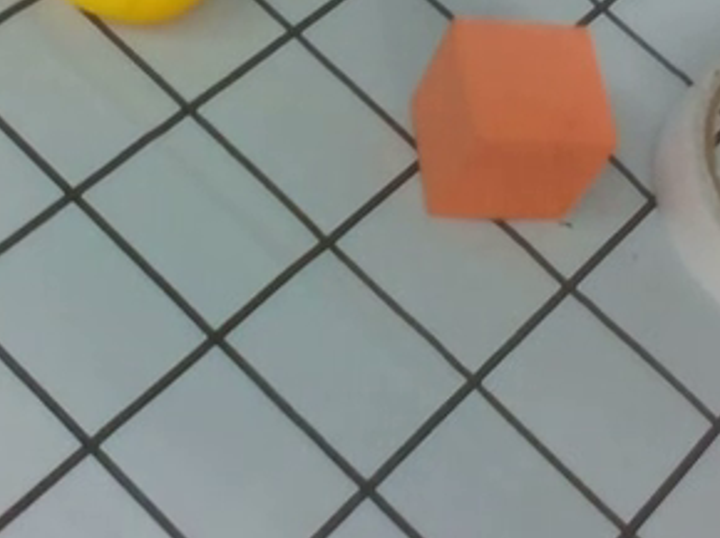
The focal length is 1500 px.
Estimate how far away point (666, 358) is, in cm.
37.5
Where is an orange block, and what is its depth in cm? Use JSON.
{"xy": [517, 132], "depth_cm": 35.3}
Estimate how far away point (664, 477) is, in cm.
35.9
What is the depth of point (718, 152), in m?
0.413
